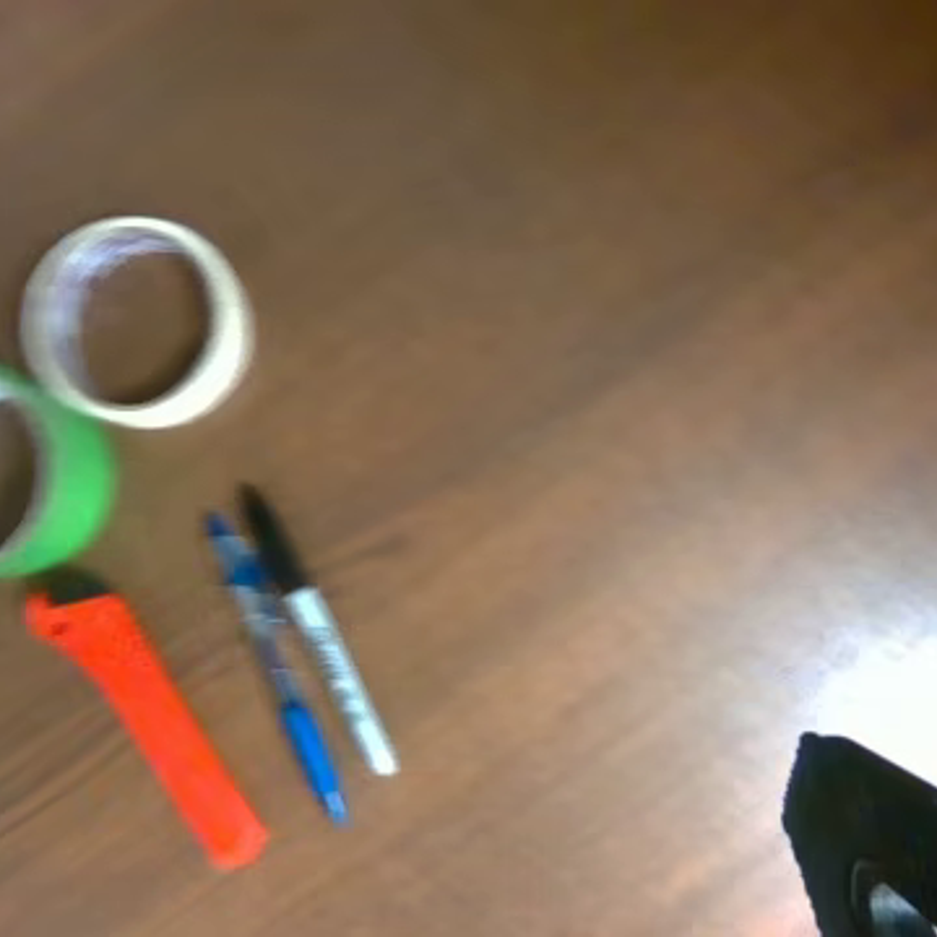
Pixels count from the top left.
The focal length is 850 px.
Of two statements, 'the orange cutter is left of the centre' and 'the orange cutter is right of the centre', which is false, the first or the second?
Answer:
the second
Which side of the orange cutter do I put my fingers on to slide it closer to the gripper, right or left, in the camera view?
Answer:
left
